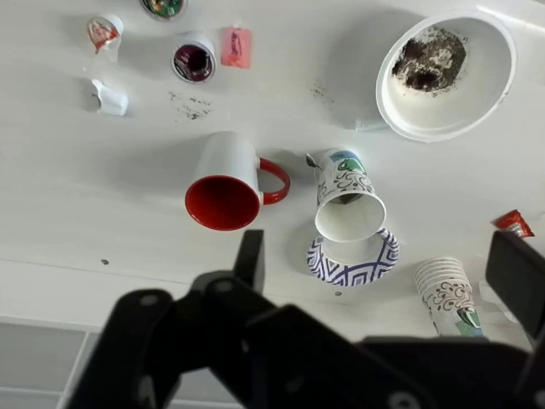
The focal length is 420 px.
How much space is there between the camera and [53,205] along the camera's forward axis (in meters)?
0.65

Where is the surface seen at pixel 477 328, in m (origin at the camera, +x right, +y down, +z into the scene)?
(0.319, 0.193, 0.629)

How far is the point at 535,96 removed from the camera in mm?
513

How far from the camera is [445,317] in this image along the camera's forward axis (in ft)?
2.13

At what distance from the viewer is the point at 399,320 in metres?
0.82

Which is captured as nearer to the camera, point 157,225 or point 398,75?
point 398,75

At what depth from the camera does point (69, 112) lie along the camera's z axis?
21.42 inches

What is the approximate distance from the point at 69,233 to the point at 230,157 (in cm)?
34.1

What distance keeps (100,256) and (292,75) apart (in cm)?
45.4

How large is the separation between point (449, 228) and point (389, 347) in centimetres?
63.8

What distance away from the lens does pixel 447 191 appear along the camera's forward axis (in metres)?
0.62

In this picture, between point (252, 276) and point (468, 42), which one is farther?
point (468, 42)

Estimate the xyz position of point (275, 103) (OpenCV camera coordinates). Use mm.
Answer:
(5, -128, 530)

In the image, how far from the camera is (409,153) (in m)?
0.58

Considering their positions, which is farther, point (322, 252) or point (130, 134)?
point (322, 252)

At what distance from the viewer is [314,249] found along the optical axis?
654 millimetres

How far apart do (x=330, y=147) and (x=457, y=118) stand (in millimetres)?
166

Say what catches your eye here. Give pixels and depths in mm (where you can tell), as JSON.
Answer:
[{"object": "cup", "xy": [227, 155], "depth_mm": 512}, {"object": "small dark tag", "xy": [311, 162], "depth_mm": 587}, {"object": "tea bag", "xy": [349, 199]}]
